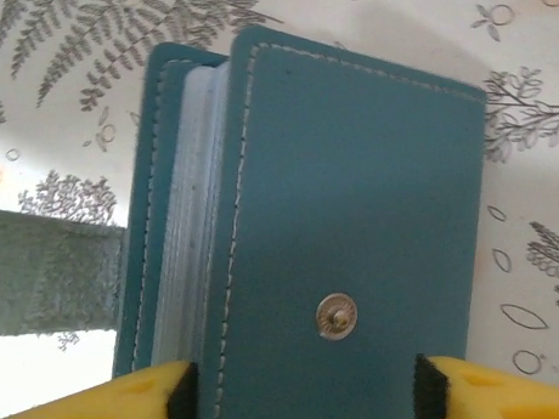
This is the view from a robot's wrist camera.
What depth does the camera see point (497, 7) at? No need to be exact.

About 5 in.

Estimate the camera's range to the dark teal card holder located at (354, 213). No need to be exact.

About 4 in.

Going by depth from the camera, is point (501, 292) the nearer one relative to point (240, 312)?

No.

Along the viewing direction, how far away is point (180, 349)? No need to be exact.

About 4 in.

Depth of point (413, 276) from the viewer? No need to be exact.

About 4 in.

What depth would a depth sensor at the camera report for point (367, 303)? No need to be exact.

About 4 in.

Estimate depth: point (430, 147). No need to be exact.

About 4 in.

